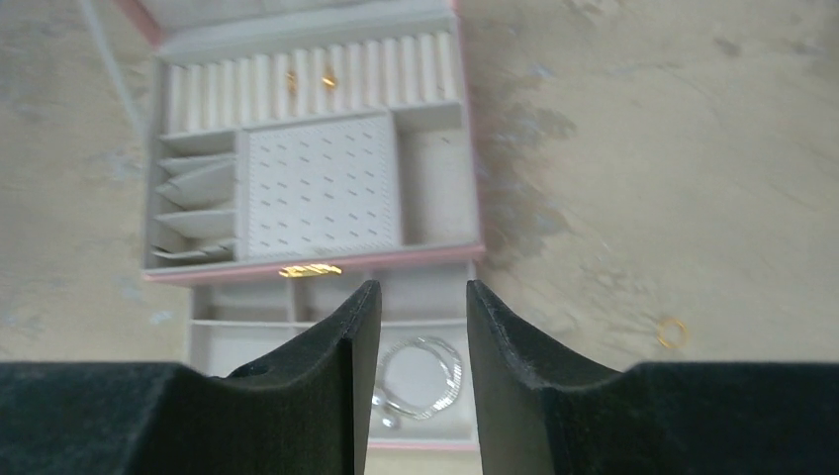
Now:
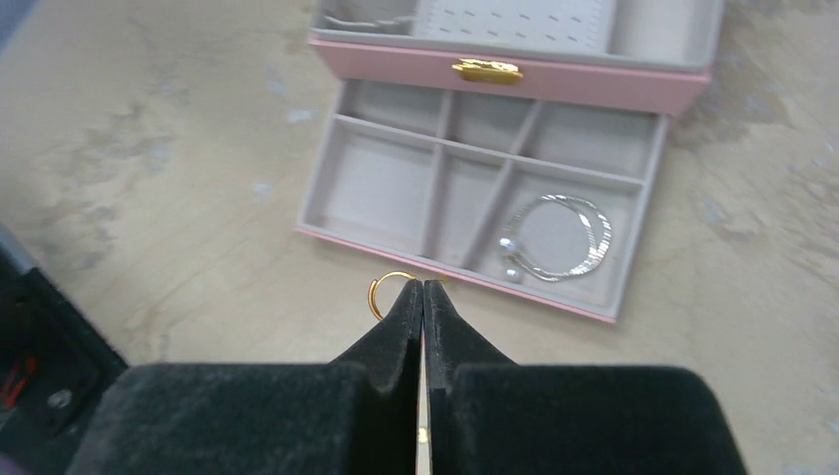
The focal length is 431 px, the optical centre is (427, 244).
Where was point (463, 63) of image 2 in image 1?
[287, 272]
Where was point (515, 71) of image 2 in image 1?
[334, 269]
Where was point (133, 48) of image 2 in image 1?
out of view
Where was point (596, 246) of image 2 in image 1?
[451, 378]
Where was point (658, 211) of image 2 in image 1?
hidden
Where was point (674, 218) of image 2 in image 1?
hidden
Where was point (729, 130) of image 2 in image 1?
[530, 246]
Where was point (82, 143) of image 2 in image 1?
out of view
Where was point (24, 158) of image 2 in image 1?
out of view
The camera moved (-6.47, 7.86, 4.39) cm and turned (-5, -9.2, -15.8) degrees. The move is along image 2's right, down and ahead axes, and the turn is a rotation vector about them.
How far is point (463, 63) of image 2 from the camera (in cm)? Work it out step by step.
Same point in image 1: (287, 272)
Lens distortion: small
Corrected for the turn = (287, 272) rotated by (5, 9.2, 15.8) degrees = (362, 206)
Parallax in y = 206 - 63 = 143 px
Pixels from centre = 206 - 244 = -38 px
Depth = (focal length * move down - pixels from centre * move ahead) / parallax = (431 * 7.86 - (-38) * 4.39) / 143 = (3387.66 - (-166.82)) / 143 = 3554.48 / 143 = 24.9 cm
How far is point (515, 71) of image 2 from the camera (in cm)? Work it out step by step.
Same point in image 1: (334, 269)
Lens distortion: small
Corrected for the turn = (334, 269) rotated by (5, 9.2, 15.8) degrees = (406, 215)
Parallax in y = 215 - 71 = 144 px
Pixels from centre = 215 - 244 = -29 px
Depth = (focal length * move down - pixels from centre * move ahead) / parallax = (431 * 7.86 - (-29) * 4.39) / 144 = (3387.66 - (-127.31)) / 144 = 3514.97 / 144 = 24.4 cm
